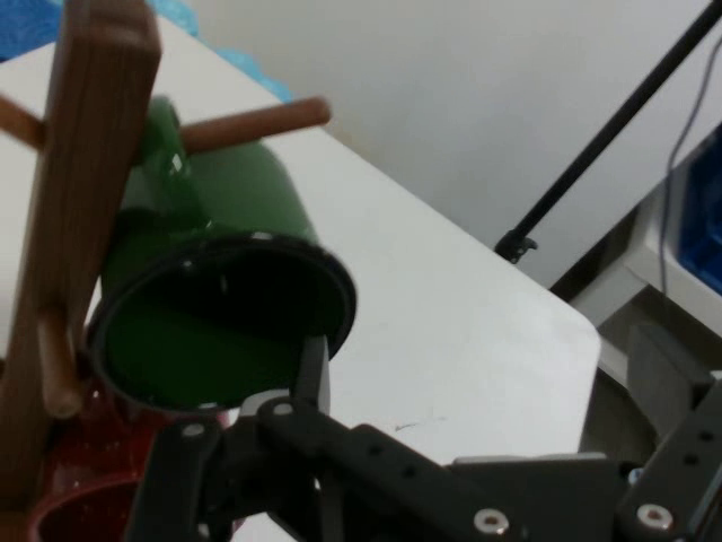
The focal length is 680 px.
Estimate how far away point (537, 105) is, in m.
1.049
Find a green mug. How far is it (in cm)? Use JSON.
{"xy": [219, 281], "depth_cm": 28.8}
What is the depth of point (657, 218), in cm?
119.6
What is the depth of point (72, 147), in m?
0.191
